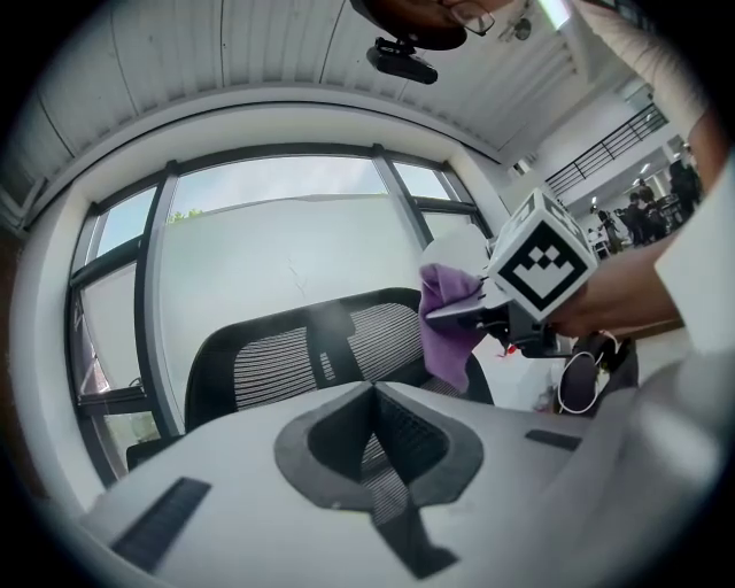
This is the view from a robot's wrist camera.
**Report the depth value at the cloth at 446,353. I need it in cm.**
24 centimeters

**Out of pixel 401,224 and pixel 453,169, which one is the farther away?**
pixel 453,169

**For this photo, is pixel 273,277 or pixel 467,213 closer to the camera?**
pixel 273,277

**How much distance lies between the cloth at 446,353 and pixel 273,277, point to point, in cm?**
87 centimeters

